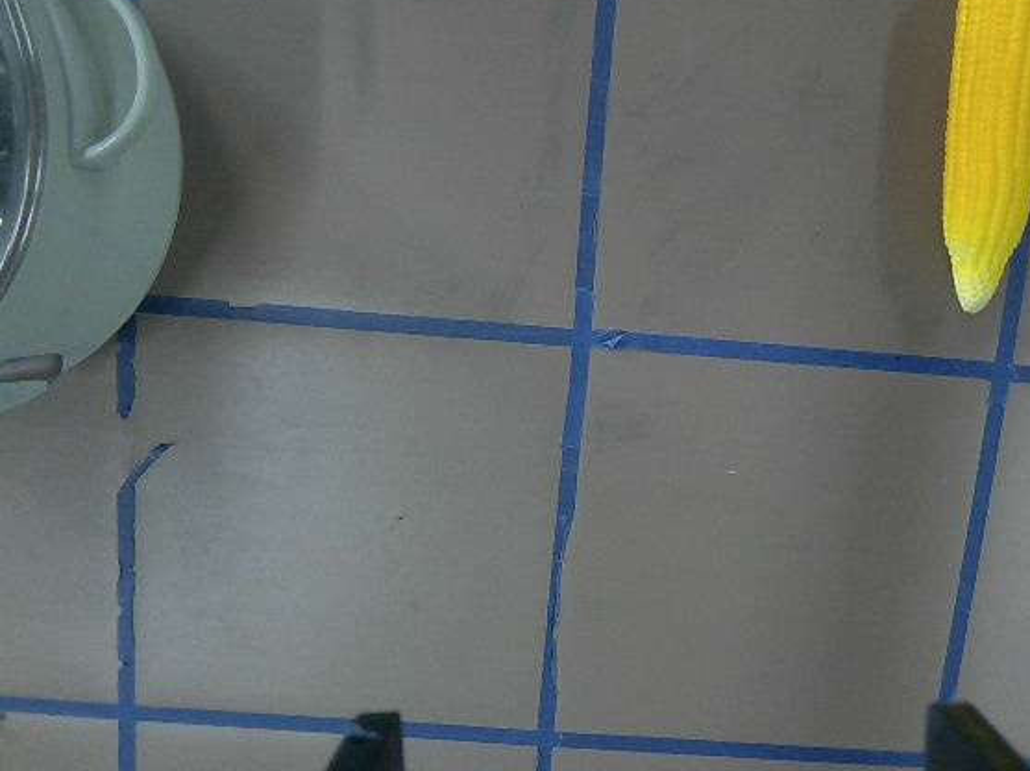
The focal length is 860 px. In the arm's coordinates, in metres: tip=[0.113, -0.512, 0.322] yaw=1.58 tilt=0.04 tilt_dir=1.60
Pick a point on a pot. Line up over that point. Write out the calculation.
Pot: pixel (87, 115)
Where the gripper would land: (598, 462)
Error right in the picture ≈ -0.198 m
Error up in the picture ≈ 0.161 m
Picture right, in the arm's axes = (cos(yaw), sin(yaw)) = (cos(1.58), sin(1.58)) = (-0.009, 1.000)
Picture up, in the arm's axes = (-sin(yaw), cos(yaw)) = (-1.000, -0.009)
Move = error right · picture right + error up · picture up = -0.198 · (-0.009, 1.000) + 0.161 · (-1.000, -0.009) = (-0.159, -0.199) m
New position = tip + move = (0.113, -0.512) + (-0.159, -0.199) = (-0.046, -0.711) m
Distance to move = √((-0.159)² + (-0.199)²) = 0.255 m
Already lined up (within 0.02 m)? 0.255 ≥ 0.02, so no
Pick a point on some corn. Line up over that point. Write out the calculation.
Corn: pixel (1012, 13)
Where the gripper would land: (598, 462)
Error right in the picture ≈ 0.199 m
Error up in the picture ≈ 0.220 m
Picture right, in the arm's axes = (cos(yaw), sin(yaw)) = (cos(1.58), sin(1.58)) = (-0.009, 1.000)
Picture up, in the arm's axes = (-sin(yaw), cos(yaw)) = (-1.000, -0.009)
Move = error right · picture right + error up · picture up = 0.199 · (-0.009, 1.000) + 0.220 · (-1.000, -0.009) = (-0.222, 0.197) m
New position = tip + move = (0.113, -0.512) + (-0.222, 0.197) = (-0.109, -0.315) m
Distance to move = √((-0.222)² + 0.197²) = 0.297 m
Already lined up (within 0.02 m)? 0.297 ≥ 0.02, so no
